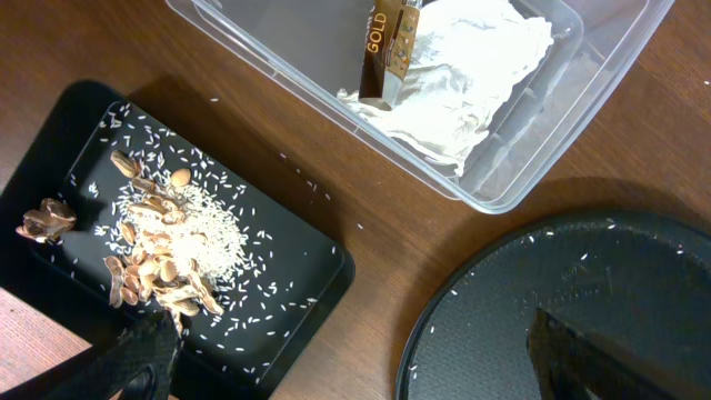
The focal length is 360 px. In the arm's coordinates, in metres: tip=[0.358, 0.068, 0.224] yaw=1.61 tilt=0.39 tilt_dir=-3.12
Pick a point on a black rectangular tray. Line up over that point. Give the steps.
Black rectangular tray: at (62, 287)
Where the gripper would land: (353, 220)
Error right in the picture ≈ -0.264 m
Error up in the picture ≈ -0.064 m
Picture right, in the arm's axes = (cos(yaw), sin(yaw)) = (cos(1.61), sin(1.61)) = (-0.039, 0.999)
Picture up, in the arm's axes = (-sin(yaw), cos(yaw)) = (-0.999, -0.039)
Move = error right × picture right + error up × picture up = -0.264 × (-0.039, 0.999) + (-0.064) × (-0.999, -0.039) = (0.074, -0.261) m
New position = tip + move = (0.358, 0.068) + (0.074, -0.261) = (0.432, -0.193) m
Length of the move = √(0.074² + (-0.261)²) = 0.271 m
Already lined up (within 0.02 m)? 0.271 ≥ 0.02, so no
